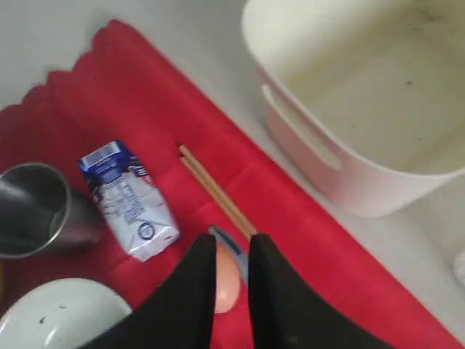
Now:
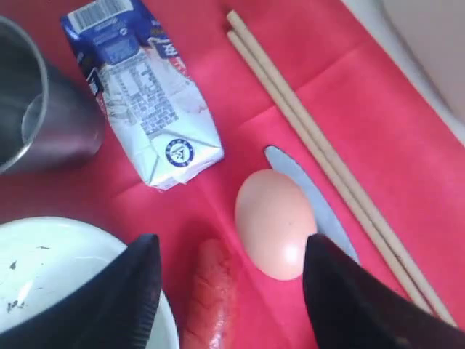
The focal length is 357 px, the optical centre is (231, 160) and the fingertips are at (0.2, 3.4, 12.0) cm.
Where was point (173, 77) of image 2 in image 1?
[143, 187]
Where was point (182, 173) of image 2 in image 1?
[149, 243]
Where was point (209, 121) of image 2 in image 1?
[166, 211]
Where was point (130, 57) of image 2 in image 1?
[117, 178]
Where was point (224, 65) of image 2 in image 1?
[179, 177]
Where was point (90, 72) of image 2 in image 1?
[94, 189]
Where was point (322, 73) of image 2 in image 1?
[238, 176]
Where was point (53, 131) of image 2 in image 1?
[71, 227]
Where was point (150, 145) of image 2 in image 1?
[129, 228]
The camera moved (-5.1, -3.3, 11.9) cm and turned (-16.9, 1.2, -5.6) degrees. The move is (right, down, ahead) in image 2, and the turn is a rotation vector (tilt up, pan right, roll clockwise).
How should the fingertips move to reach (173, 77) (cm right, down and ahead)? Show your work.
Match in image 1: (143, 187)
Lens distortion: small
Corrected for the turn = (143, 187) rotated by (16.9, -1.2, 5.6) degrees = (136, 71)
Disparity in x = 136 - 173 = -37 px
Pixels from centre = 136 - 231 = -95 px
Depth = (focal length * move right - pixels from centre * move ahead) / disparity = (357 * (-5.1) - (-95) * 11.9) / (-37) = (-1820.7 - (-1130.5)) / (-37) = -690.2 / (-37) = 18.7 cm
Right of the camera = (x - centre x) * depth / focal length = (173 - 231) * 18.7 / 357 = -3.0 cm
Down from the camera = (y - centre y) * depth / focal length = (77 - 160) * 18.7 / 357 = -4.3 cm
From the fingertips = (right, down, depth) - fingertips = (-3.0, -4.3, 18.7) - (0.2, 3.4, 12.0) = (-3.2, -7.7, 6.7) cm
Would closing now pinch that exact spot? no
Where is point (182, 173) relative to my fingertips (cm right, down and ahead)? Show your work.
Match in image 1: (149, 243)
Lens distortion: small
Corrected for the turn = (149, 243) rotated by (16.9, -1.2, 5.6) degrees = (140, 128)
Disparity in y = 128 - 173 = -45 px
Pixels from centre = 128 - 160 = -32 px
Depth = (focal length * move down - pixels from centre * move ahead) / disparity = (357 * (-3.3) - (-32) * 11.9) / (-45) = (-1178.1 - (-380.8)) / (-45) = -797.3 / (-45) = 17.7 cm
Right of the camera = (x - centre x) * depth / focal length = (182 - 231) * 17.7 / 357 = -2.4 cm
Down from the camera = (y - centre y) * depth / focal length = (173 - 160) * 17.7 / 357 = 0.6 cm
From the fingertips = (right, down, depth) - fingertips = (-2.4, 0.6, 17.7) - (0.2, 3.4, 12.0) = (-2.6, -2.8, 5.7) cm
Would closing now pinch that exact spot? no
